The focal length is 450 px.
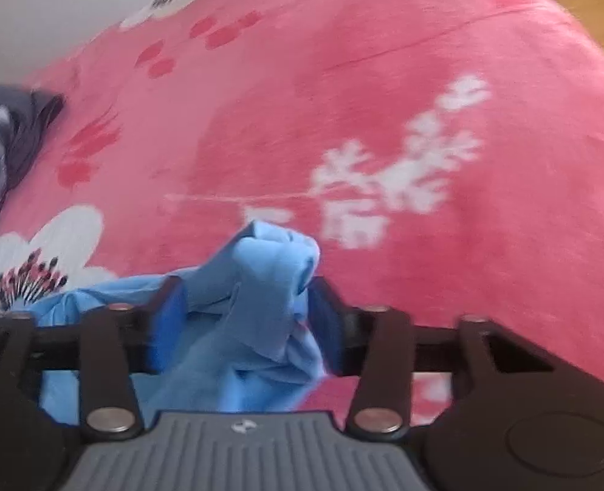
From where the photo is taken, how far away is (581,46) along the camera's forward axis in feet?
0.698

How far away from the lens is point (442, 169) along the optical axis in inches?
8.04

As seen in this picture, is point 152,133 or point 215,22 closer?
point 152,133

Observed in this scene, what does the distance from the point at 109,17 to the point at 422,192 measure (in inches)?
66.65

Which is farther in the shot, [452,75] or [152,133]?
[152,133]

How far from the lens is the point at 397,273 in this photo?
0.612ft

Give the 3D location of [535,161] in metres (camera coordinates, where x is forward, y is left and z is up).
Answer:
(0.184, -0.107, 0.035)

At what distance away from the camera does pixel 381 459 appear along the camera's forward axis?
5.5 cm

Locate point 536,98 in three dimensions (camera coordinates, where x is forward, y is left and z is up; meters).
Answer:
(0.203, -0.123, 0.071)

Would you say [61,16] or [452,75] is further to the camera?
[61,16]

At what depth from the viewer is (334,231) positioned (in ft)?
0.698

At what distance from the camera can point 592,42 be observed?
213 mm

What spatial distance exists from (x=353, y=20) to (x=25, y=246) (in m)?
0.337

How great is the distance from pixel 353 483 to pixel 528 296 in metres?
0.131

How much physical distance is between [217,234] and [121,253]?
0.253 ft

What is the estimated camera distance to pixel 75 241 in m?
0.312

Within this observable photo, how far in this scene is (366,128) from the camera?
245 mm

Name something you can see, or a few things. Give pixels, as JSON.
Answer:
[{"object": "blue garment", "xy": [267, 267]}]
